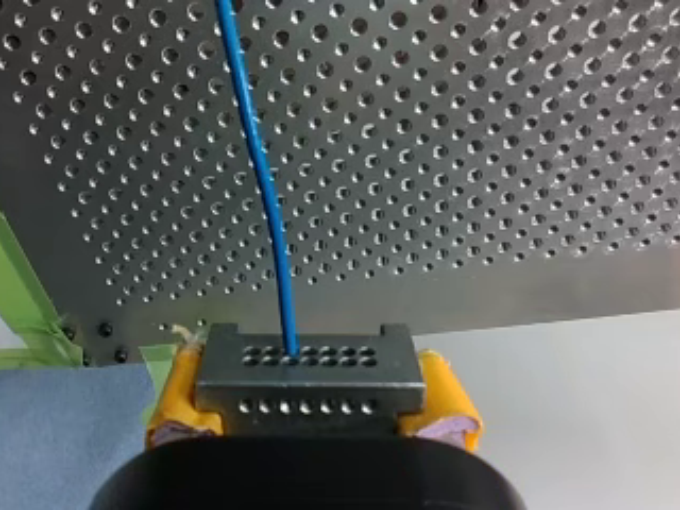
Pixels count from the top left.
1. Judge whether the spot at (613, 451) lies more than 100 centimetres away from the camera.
no
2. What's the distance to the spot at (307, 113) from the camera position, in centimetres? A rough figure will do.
Its depth is about 36 centimetres.
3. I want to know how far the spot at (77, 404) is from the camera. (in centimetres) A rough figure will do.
The spot at (77, 404) sits about 62 centimetres away.
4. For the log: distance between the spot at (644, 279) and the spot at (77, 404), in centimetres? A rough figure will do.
Just about 52 centimetres.
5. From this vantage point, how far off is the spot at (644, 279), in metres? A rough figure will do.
Maybe 0.45 metres.
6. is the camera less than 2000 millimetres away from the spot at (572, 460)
yes
